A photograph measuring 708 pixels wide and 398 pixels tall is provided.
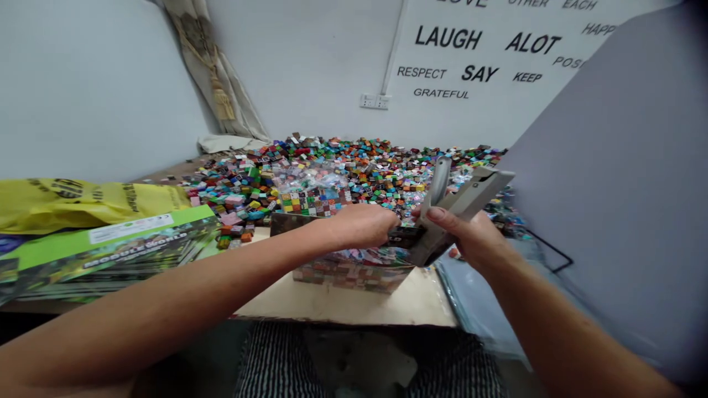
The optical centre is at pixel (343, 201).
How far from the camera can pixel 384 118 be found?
3.663 ft

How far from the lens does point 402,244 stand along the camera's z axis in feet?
0.898

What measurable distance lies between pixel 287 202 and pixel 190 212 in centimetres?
22.2

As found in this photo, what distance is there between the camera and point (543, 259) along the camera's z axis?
1.471 ft

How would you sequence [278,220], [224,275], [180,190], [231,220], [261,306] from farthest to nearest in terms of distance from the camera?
[180,190] > [231,220] > [261,306] > [278,220] > [224,275]

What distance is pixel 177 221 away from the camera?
1.262 ft

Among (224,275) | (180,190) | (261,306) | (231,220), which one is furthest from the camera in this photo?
(180,190)

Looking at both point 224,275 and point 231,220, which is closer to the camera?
point 224,275

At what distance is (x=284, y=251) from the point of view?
0.484 ft

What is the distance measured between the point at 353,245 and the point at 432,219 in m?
0.088

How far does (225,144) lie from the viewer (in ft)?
3.495

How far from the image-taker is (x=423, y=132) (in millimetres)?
1166

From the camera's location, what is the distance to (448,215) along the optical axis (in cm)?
17.9

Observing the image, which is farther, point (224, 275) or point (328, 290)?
point (328, 290)

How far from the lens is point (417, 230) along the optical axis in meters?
0.251

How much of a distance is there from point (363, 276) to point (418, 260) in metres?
0.118

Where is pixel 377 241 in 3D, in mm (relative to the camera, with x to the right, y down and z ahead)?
(38, 59, 196)

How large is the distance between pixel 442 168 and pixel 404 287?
33.5 centimetres

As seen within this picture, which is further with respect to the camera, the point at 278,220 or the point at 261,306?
the point at 261,306

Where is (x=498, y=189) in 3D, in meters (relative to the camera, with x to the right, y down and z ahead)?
(0.143, -0.014, 0.162)

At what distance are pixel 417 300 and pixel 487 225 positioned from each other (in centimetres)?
28.0

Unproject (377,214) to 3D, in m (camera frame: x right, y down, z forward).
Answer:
(0.040, 0.020, 0.206)

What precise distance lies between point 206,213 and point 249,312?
11.47 inches
